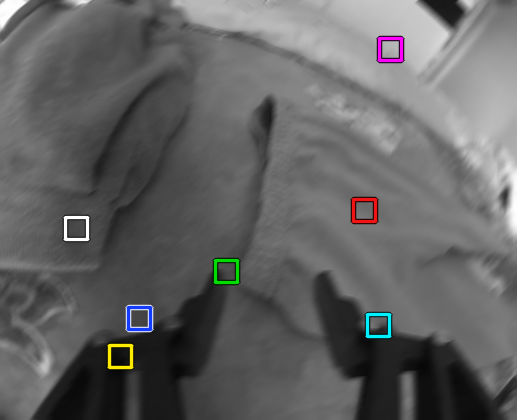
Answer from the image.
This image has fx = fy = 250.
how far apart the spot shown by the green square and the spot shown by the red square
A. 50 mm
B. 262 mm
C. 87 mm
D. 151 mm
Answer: D
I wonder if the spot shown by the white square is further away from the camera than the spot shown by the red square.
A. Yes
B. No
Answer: B
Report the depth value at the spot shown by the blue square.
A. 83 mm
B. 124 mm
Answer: B
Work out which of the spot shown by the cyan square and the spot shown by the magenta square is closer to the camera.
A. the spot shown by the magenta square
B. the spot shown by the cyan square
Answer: B
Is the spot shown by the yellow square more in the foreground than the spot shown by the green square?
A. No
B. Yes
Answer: B
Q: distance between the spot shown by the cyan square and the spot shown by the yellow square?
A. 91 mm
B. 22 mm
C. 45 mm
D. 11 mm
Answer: A
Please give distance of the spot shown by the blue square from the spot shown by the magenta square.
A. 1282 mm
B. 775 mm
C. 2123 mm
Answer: C
